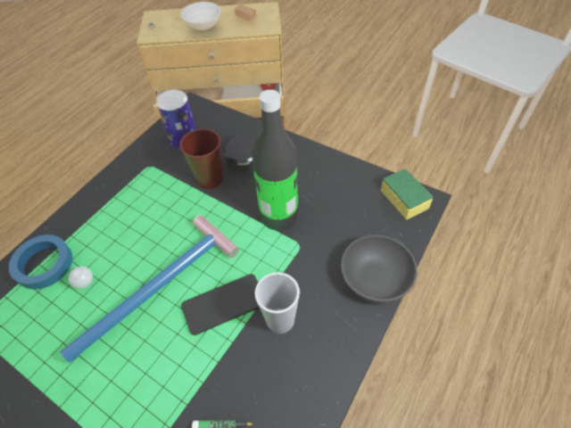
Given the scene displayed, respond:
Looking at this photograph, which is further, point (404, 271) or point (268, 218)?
point (268, 218)

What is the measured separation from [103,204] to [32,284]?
211 millimetres

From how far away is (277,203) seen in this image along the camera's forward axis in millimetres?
783

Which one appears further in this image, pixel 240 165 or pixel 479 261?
pixel 479 261

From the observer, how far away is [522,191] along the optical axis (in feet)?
6.274

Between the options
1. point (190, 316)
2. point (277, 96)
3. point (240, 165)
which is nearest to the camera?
point (277, 96)

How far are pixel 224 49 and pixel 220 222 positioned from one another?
1100 mm

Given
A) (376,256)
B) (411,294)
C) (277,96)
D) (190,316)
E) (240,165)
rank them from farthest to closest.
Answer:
(411,294) > (240,165) > (376,256) > (190,316) > (277,96)

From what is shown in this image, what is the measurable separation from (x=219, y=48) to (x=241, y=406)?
144.5 centimetres

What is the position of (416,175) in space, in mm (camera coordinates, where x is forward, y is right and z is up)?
(1989, 606, 180)

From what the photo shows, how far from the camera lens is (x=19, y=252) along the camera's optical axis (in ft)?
2.682

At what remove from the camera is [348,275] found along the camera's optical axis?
772mm

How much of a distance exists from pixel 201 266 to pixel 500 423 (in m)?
1.157

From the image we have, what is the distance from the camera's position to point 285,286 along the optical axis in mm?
695

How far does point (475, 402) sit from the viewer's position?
1.405 metres

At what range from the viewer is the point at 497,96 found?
229.4 cm

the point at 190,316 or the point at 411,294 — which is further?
the point at 411,294

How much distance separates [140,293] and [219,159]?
1.000 feet

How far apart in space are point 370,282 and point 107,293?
0.482 m

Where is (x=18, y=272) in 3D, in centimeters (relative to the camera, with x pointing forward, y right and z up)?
(79.2, -49.3, -10.8)

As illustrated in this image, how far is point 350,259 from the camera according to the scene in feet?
2.587

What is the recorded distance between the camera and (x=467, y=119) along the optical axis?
7.218ft

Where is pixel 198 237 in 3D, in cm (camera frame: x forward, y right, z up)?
(85.3, -17.3, -4.7)
